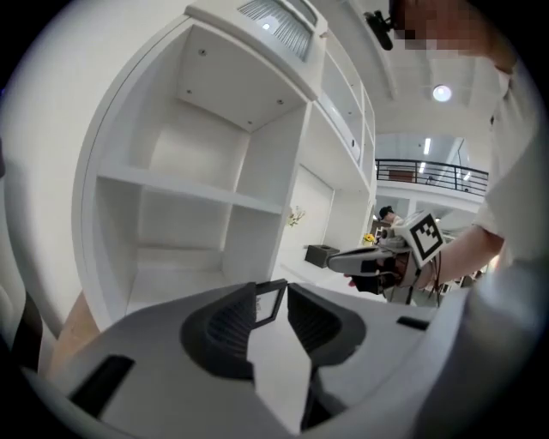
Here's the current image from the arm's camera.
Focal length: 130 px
- Estimate how far the surface at column 289, row 189 lies from the surface at column 226, row 275 in the physical scene.
- Roughly 32.8 cm.
- So how much further back is the surface at column 226, row 275 than the surface at column 289, row 189, then?
- by 14.8 cm
- Let me know the depth of the surface at column 173, row 304.
- 5.3 cm, roughly.
